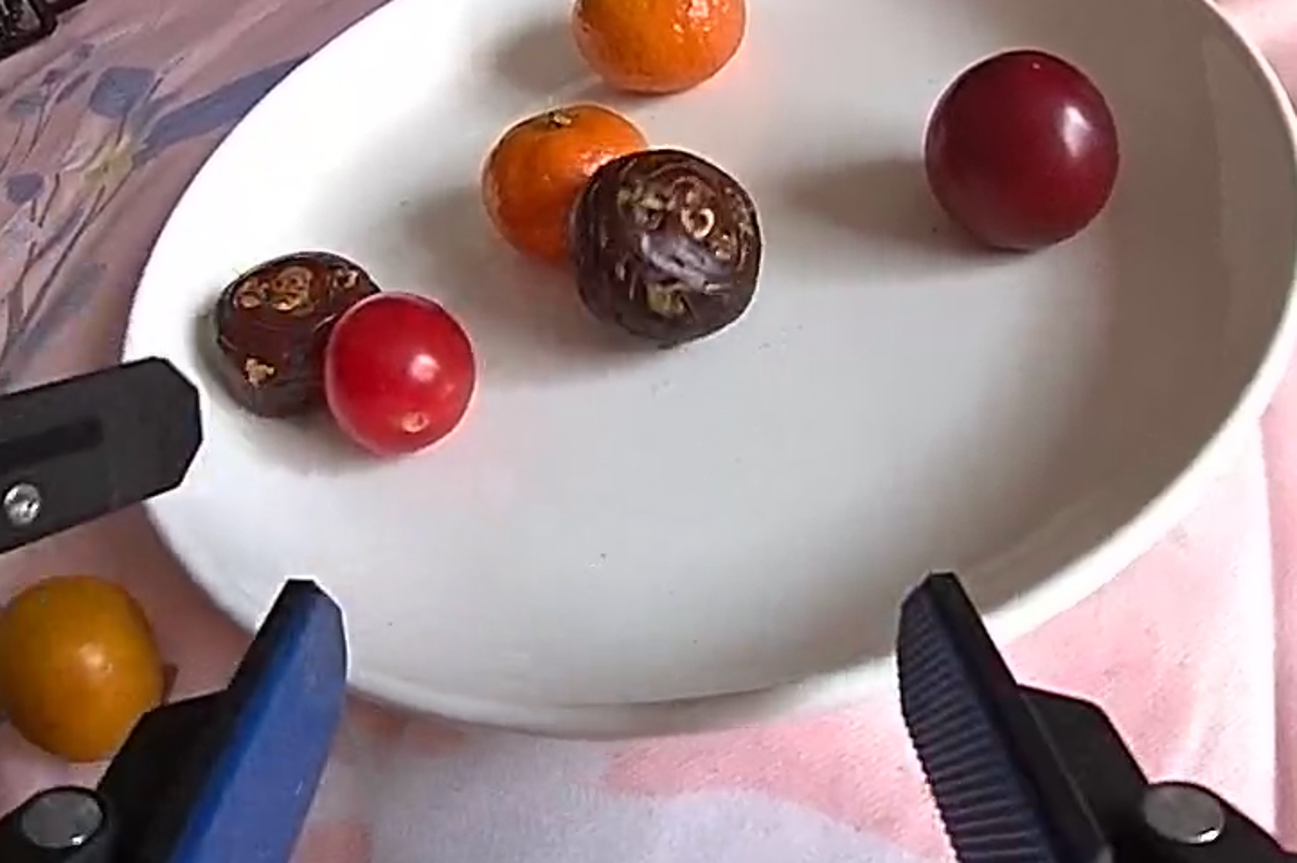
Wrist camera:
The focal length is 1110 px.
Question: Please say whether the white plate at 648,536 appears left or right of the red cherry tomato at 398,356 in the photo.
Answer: right

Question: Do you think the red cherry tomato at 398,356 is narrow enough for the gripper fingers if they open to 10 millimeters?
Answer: No

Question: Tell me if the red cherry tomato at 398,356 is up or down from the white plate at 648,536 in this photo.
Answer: up

